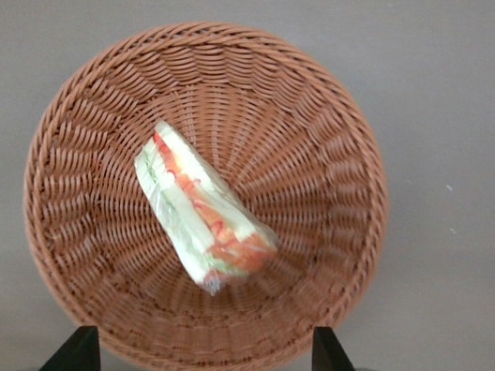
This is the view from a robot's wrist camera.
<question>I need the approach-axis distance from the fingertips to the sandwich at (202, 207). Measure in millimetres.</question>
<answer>83</answer>
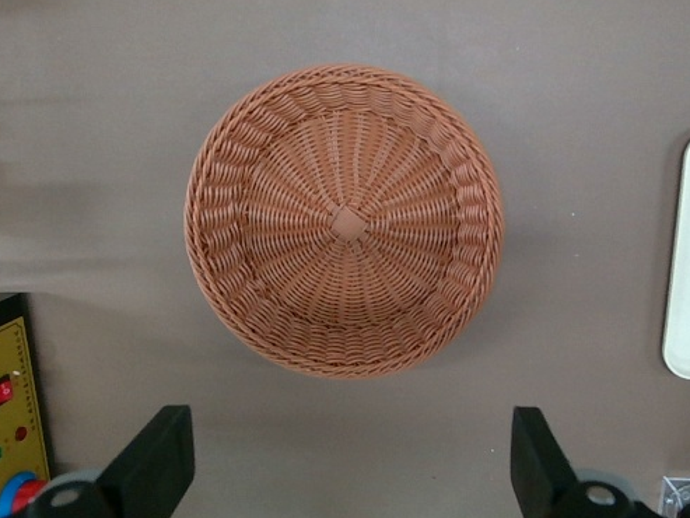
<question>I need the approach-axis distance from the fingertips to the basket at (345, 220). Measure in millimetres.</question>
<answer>386</answer>
